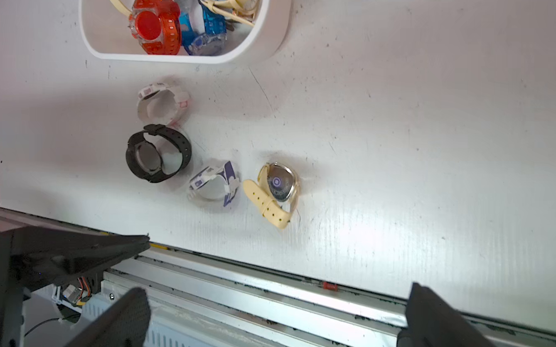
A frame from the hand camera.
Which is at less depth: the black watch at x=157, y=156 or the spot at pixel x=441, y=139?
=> The spot at pixel x=441, y=139.
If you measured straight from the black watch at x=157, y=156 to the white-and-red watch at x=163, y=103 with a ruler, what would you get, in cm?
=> 6 cm.
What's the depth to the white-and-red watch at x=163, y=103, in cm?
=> 35 cm.
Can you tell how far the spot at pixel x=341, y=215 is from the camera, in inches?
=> 10 in.
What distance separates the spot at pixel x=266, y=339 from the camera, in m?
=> 0.32 m.
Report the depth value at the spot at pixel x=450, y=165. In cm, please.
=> 22 cm.
